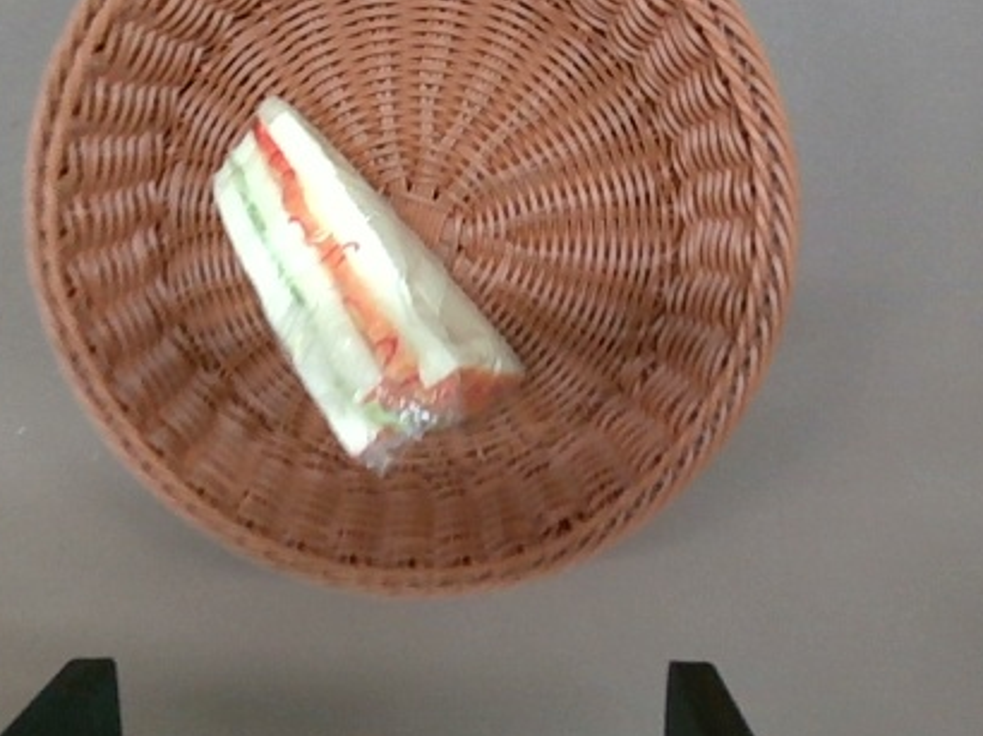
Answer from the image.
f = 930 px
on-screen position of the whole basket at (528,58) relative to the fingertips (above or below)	above
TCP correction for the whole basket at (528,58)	4 centimeters to the right, 14 centimeters up
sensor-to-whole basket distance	37 centimeters
